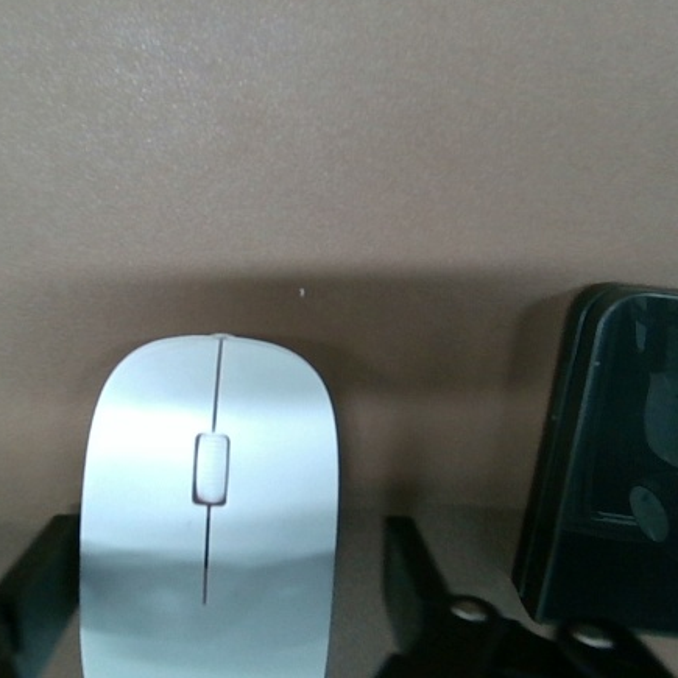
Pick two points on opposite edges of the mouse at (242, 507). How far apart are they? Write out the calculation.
Actual size: about 5.8 cm
Edge pixels: (81, 504), (337, 509)
Size in the image = sqrt((337 - 81)^2 + (509 - 504)^2) = 256 px
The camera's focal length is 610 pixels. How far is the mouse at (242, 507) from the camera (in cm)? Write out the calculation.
Depth = focal length * actual size / size in the image = 610 * 5.8 / 256 = 13.8 cm
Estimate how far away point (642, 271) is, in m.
0.14
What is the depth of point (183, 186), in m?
0.14
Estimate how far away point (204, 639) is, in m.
0.14
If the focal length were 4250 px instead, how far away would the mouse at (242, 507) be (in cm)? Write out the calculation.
Depth = focal length * actual size / size in the image = 4250 * 5.8 / 256 = 96.3 cm
